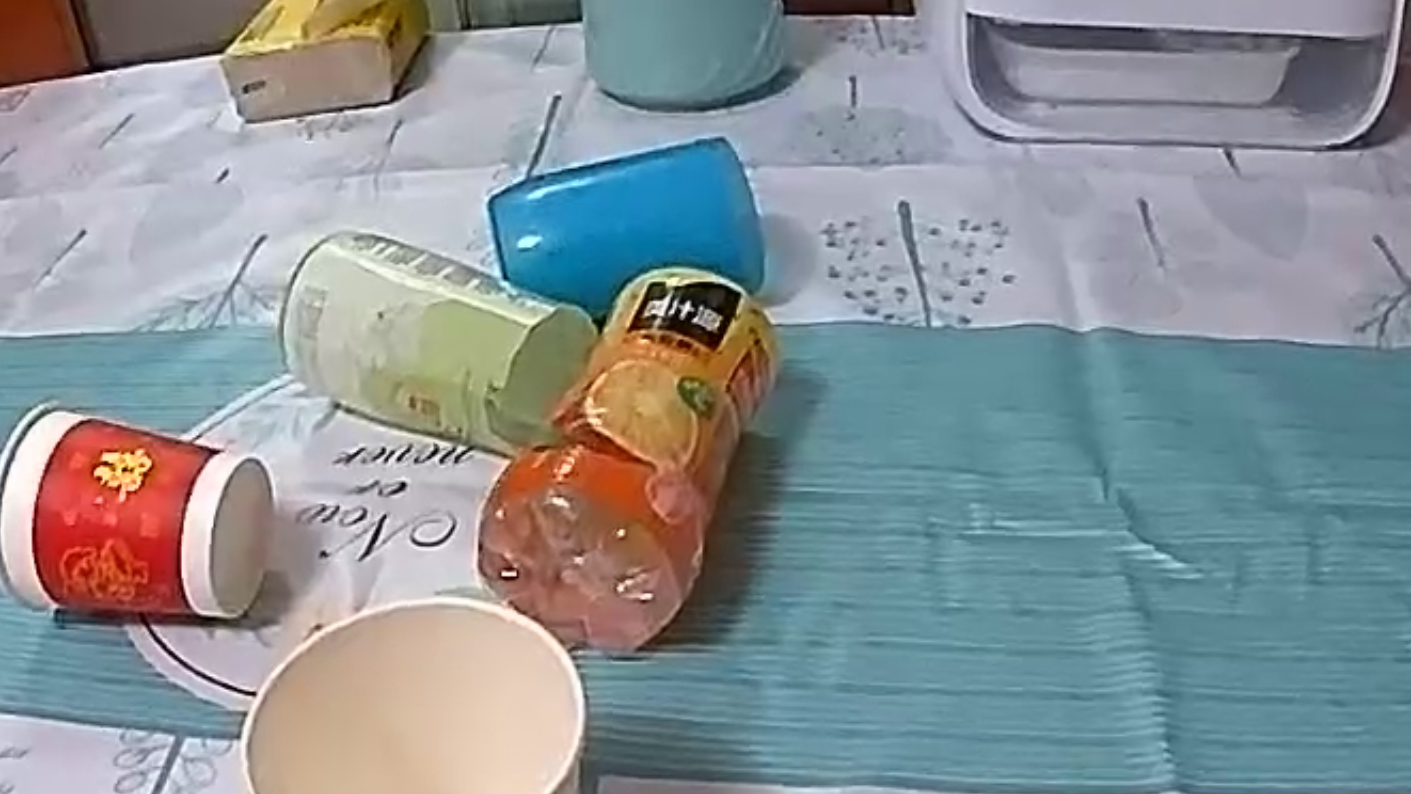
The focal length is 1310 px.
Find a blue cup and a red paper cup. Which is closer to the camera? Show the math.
Blue cup: at (630, 214), depth ≈ 49.1 cm
Red paper cup: at (129, 513), depth ≈ 39.5 cm
Compare the depths: 39.5 < 49.1
Answer: red paper cup
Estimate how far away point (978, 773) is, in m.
0.335
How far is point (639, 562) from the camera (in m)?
0.359
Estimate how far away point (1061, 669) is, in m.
0.357
